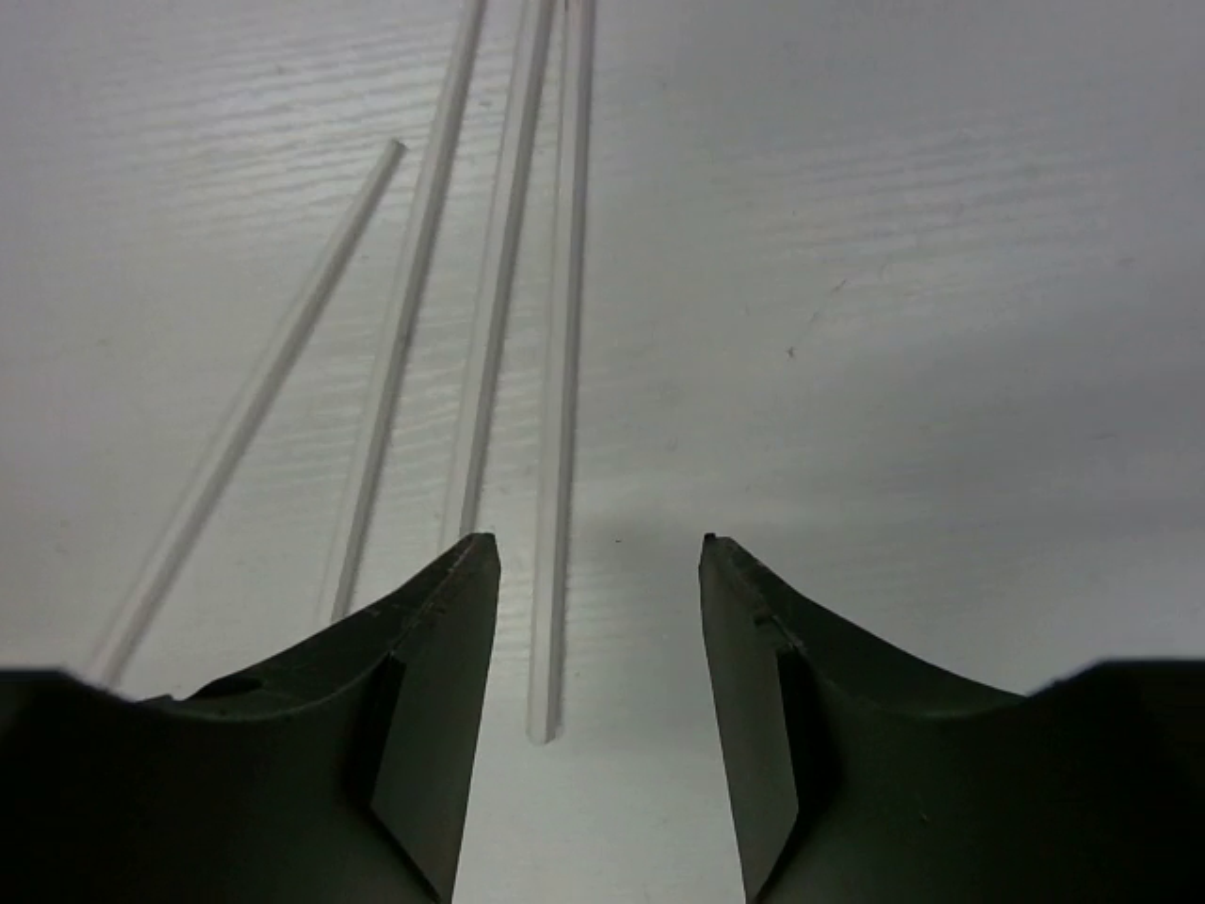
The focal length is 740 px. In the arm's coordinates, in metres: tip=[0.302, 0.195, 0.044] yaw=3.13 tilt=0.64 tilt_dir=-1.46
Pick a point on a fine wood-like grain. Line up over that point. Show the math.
Fine wood-like grain: at (904, 281)
Going straight down, the gripper lands at: (613, 498)
Offset right in the picture ≈ 0.067 m
Offset up in the picture ≈ 0.052 m
Picture right, in the arm's axes = (cos(yaw), sin(yaw)) = (cos(3.13), sin(3.13)) = (-1.000, 0.012)
Picture up, in the arm's axes = (-sin(yaw), cos(yaw)) = (-0.012, -1.000)
Move = offset right * picture right + offset up * picture up = 0.067 * (-1.000, 0.012) + 0.052 * (-0.012, -1.000) = (-0.068, -0.051) m
New position = tip + move = (0.302, 0.195) + (-0.068, -0.051) = (0.234, 0.144) m
Length of the move = sqrt((-0.068)^2 + (-0.051)^2) = 0.085 m
Lined up before moving (within 0.02 m)? 0.085 >= 0.02, so no
